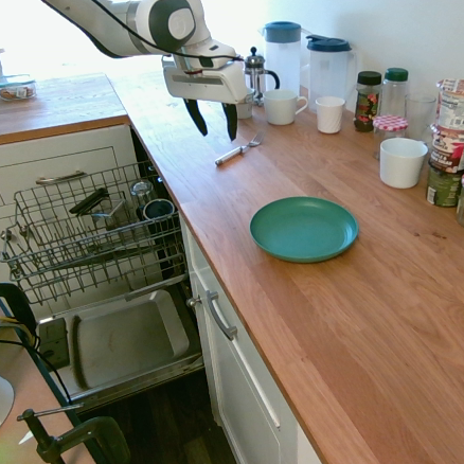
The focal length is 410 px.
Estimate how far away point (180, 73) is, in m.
0.860
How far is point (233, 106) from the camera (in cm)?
87.3
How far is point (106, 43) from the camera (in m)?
0.722
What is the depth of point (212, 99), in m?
0.858
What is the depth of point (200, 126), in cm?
94.5
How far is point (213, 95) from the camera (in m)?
0.850
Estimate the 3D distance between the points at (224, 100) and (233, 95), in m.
0.034
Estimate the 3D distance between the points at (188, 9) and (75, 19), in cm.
18.3
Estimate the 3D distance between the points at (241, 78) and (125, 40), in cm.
22.0
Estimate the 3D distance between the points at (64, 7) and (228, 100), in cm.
31.4
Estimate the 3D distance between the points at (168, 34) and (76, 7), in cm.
14.6
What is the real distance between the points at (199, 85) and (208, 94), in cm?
2.6
